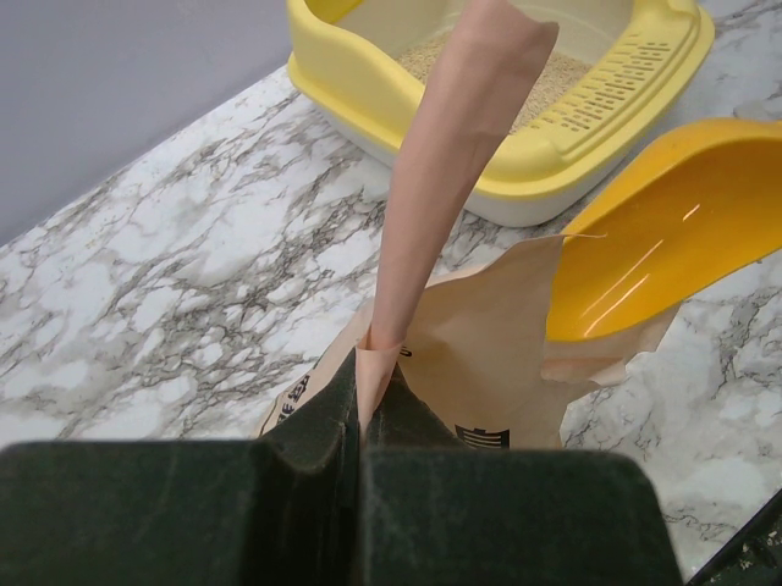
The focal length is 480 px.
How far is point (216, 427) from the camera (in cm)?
40.5
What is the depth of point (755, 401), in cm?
32.3
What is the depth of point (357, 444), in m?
0.079
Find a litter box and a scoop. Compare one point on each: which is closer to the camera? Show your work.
Litter box: at (644, 48), depth ≈ 39.2 cm
Scoop: at (690, 214), depth ≈ 17.5 cm
Compare the depths: 17.5 < 39.2
Closer to the camera: scoop
